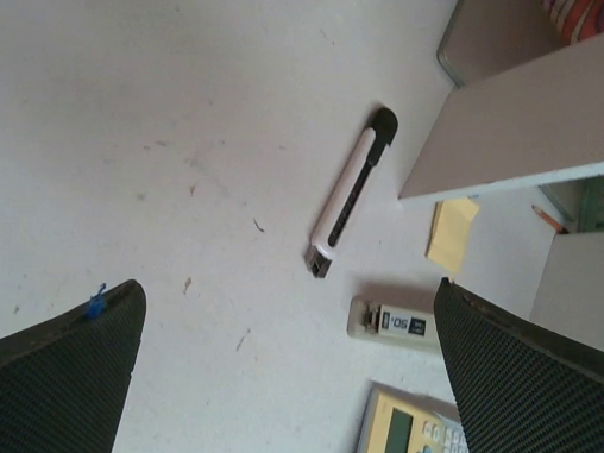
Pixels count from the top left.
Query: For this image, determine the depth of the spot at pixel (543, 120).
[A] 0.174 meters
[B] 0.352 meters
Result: B
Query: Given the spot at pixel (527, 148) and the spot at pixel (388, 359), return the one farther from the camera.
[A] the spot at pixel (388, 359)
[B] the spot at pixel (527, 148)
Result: A
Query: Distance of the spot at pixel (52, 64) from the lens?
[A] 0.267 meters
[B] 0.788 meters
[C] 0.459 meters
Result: A
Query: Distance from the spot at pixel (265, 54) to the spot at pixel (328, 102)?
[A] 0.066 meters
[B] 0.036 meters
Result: A
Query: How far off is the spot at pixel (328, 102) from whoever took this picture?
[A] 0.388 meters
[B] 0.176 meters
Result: A
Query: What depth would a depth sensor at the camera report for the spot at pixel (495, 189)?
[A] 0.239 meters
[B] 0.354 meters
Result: B
